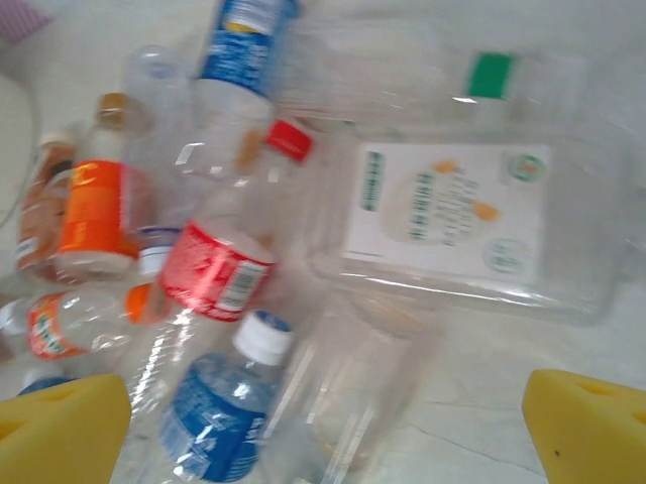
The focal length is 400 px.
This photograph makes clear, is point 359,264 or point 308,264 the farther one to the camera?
point 308,264

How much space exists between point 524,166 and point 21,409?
7.27 inches

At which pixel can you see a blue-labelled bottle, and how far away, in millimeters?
(216,418), 210 millimeters

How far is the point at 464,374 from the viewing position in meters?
0.213

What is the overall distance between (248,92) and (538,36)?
17.7 cm

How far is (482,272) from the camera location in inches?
6.74

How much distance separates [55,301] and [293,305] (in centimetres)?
18.6

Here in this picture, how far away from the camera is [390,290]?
240 mm

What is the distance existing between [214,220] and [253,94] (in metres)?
0.091

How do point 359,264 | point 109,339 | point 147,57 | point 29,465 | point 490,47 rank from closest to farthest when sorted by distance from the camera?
point 29,465
point 359,264
point 490,47
point 109,339
point 147,57

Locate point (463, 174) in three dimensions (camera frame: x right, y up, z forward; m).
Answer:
(0.067, 0.031, 0.181)

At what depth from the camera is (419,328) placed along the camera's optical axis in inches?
8.98

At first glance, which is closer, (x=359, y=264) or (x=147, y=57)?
(x=359, y=264)

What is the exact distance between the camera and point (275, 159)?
0.973 feet

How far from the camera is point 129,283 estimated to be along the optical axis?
1.002 feet

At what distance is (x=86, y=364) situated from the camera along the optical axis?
0.355 m

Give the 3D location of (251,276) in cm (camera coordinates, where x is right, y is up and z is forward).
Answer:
(-4.1, -2.1, 24.5)

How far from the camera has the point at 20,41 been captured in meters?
0.528
